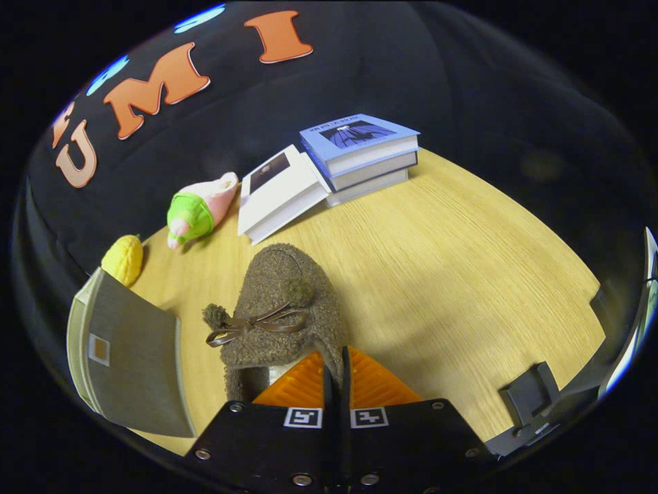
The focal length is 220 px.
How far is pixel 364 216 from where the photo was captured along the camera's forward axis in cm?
35.8

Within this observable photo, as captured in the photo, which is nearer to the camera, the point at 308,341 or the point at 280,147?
the point at 308,341

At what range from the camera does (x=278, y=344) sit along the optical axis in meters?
0.128

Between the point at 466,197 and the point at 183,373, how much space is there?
0.550 meters

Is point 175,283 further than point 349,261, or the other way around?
point 175,283

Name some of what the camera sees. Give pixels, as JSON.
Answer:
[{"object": "storage box", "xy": [129, 357]}]

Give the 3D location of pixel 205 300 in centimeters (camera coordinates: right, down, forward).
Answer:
(-20.2, 9.8, 31.9)

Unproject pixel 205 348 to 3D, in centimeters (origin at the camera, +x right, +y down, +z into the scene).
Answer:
(-17.6, 16.0, 25.1)

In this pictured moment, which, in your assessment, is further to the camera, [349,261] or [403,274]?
[349,261]

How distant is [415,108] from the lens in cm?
60.5

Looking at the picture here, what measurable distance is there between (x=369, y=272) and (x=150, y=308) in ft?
1.073

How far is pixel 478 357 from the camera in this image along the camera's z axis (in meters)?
0.153

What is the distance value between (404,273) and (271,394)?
0.215 m

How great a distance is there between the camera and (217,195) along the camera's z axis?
39.7cm

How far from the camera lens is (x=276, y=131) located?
0.597 metres

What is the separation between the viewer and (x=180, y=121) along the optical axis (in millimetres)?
460

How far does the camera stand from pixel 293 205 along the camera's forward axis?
361mm

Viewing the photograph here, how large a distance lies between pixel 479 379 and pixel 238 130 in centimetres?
80.4
